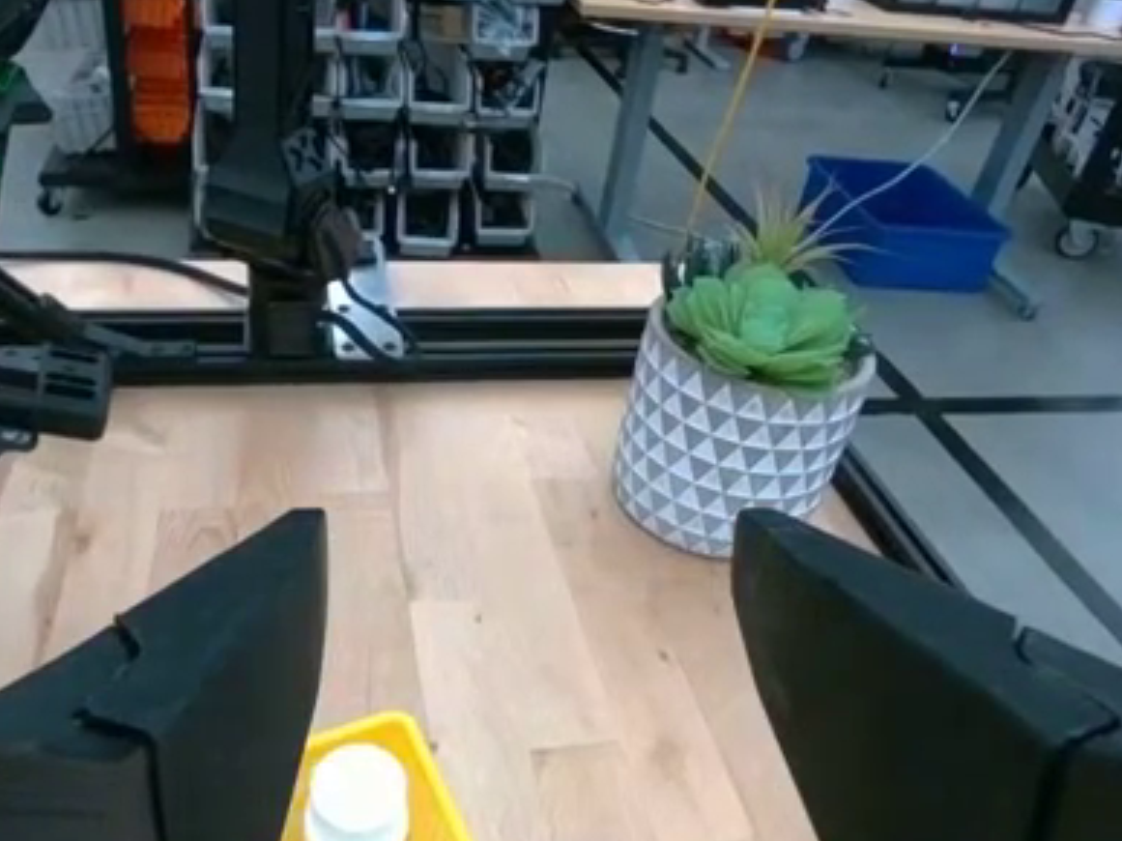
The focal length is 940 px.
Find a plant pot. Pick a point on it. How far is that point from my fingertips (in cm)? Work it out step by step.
Where the fingertips would meet: pixel (528, 548), depth ≈ 10.9 cm
Plant pot: pixel (732, 442), depth ≈ 51.0 cm
Ahead = object depth − fingertip depth = 51.0 − 10.9 = 40.1 cm
Right of the fingertips ≈ 15.0 cm
Down from the fingertips ≈ 1.1 cm
Distance = √(ahead² + right² + down²) = √(40.1² + 15.0² + 1.1²) = 42.8 cm
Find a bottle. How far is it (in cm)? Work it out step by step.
Pixel: (358, 825)
Opposite edges: (305, 822), (407, 822)
Apparent size = 407 − 305 = 102 px
Actual size ≈ 3.6 cm
Distance from the camera = focal length × actual size / apparent size = 940 × 3.6 / 102 = 33.2 cm
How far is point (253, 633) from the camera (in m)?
0.075
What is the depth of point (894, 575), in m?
0.084
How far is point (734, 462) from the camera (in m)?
0.516
